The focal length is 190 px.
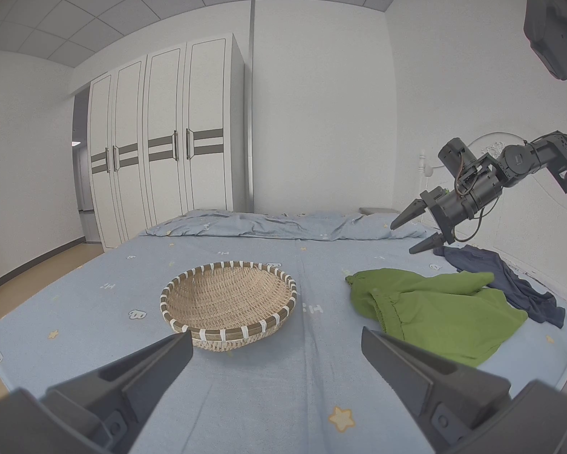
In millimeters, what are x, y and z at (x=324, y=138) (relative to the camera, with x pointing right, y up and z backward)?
(406, 883, -1769)

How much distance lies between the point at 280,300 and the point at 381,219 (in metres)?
0.894

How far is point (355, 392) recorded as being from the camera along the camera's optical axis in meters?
0.204

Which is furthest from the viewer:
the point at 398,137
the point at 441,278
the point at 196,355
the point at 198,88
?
the point at 398,137

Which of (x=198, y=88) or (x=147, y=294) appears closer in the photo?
(x=147, y=294)

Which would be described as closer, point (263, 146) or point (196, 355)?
point (196, 355)

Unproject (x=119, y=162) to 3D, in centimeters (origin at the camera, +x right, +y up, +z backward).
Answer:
(-146.1, 60.6, -128.6)

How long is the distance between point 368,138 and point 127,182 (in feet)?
7.714

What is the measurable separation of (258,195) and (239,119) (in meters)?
0.754

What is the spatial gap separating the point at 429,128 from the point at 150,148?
224.8 cm

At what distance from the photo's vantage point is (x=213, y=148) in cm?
130.4

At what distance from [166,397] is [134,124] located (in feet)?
6.190

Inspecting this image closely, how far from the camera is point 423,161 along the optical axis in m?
1.277

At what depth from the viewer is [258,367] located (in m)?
0.250

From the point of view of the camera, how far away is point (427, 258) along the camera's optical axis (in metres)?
0.669

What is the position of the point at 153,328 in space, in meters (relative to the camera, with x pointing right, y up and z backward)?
(-0.269, -0.207, -0.303)

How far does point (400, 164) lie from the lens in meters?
1.724

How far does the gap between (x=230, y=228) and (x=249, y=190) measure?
1015mm

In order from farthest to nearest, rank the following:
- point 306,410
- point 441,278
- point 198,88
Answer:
1. point 198,88
2. point 441,278
3. point 306,410

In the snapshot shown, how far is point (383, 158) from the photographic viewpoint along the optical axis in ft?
5.926

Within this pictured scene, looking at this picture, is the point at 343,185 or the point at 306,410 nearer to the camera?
the point at 306,410

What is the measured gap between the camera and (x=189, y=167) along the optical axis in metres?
1.332

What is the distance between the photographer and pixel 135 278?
1.583 ft
